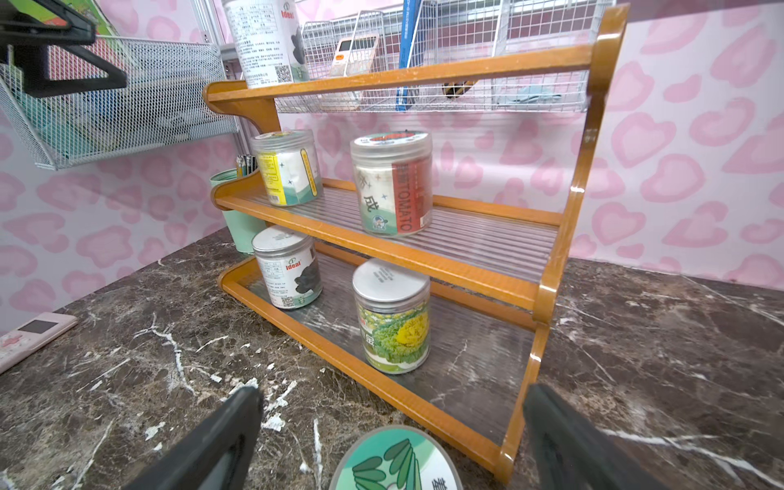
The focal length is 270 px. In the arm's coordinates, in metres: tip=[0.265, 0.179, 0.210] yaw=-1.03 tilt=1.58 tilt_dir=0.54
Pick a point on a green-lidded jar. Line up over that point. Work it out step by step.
Green-lidded jar: at (395, 462)
Where the gripper would land: below the picture
Error right in the picture ≈ -0.007 m
Error up in the picture ≈ 0.040 m
Picture right, in the arm's axes = (cos(yaw), sin(yaw)) = (cos(-1.03), sin(-1.03)) = (0.515, -0.857)
Picture up, in the arm's axes = (-sin(yaw), cos(yaw)) = (0.857, 0.515)
Move = error right · picture right + error up · picture up = -0.007 · (0.515, -0.857) + 0.040 · (0.857, 0.515) = (0.031, 0.027) m
New position = tip + move = (0.265, 0.179) + (0.031, 0.027) = (0.296, 0.206) m
Distance to move = √(0.031² + 0.027²) = 0.041 m
Lined up before moving (within 0.02 m)? 0.041 ≥ 0.02, so no
